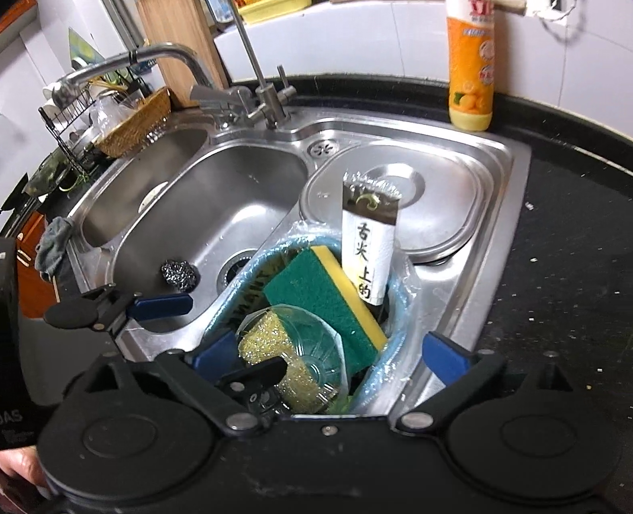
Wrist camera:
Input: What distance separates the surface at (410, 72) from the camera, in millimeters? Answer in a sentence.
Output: Seen from the camera, the surface at (410, 72) lies at a depth of 359 millimeters.
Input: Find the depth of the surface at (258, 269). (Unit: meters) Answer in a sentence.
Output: Measured from the camera, the surface at (258, 269) is 0.300 meters away.
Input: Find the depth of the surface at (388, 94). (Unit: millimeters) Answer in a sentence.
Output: From where the picture was taken, the surface at (388, 94) is about 401 millimeters away.
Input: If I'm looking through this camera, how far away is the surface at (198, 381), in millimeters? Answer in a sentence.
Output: From where the picture was taken, the surface at (198, 381) is about 71 millimeters away.
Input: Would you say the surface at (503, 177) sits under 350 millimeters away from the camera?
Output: Yes
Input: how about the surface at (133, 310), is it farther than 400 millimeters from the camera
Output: No
